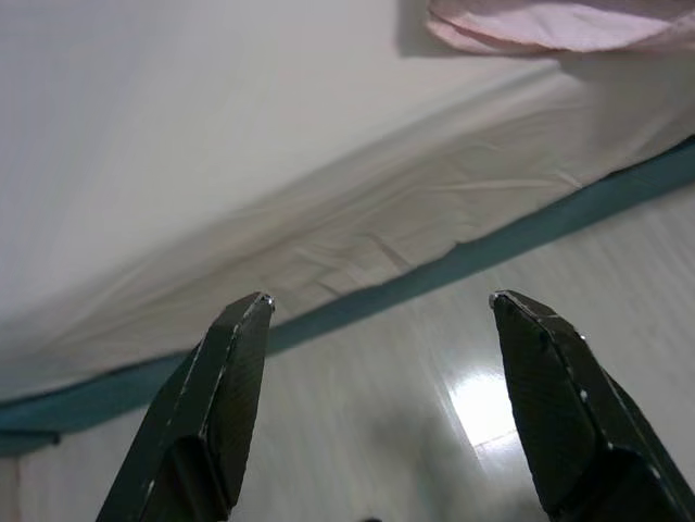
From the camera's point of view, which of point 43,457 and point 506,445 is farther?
point 43,457

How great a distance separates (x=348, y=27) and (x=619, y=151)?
343mm

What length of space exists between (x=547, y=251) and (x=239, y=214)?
58.7cm

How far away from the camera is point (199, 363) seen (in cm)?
7.9

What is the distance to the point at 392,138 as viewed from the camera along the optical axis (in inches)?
14.78

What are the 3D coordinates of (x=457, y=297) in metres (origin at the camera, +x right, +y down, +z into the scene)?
(0.178, 0.064, 0.743)

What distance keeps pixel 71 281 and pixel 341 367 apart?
437mm

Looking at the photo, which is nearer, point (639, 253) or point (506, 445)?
point (506, 445)

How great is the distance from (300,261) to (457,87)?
0.22 m

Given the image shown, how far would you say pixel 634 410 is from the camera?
70mm

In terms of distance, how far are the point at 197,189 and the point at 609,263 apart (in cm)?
69.0

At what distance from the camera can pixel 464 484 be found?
620 millimetres

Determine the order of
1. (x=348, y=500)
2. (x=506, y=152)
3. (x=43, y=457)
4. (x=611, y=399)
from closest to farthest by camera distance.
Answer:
(x=611, y=399) → (x=506, y=152) → (x=348, y=500) → (x=43, y=457)

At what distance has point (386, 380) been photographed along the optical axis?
27.41 inches

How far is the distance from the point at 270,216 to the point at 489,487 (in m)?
0.50

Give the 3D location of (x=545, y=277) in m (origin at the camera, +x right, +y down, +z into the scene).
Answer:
(0.327, 0.031, 0.744)

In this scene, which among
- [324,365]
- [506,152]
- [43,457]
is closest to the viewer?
[506,152]

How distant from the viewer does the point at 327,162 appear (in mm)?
373

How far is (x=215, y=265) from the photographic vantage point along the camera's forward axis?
398mm

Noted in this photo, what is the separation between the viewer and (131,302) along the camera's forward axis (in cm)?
39.5

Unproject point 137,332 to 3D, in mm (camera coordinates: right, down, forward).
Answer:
(-211, 72, 435)

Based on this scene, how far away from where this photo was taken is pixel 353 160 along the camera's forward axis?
1.237 feet

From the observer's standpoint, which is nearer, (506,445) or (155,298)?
(155,298)
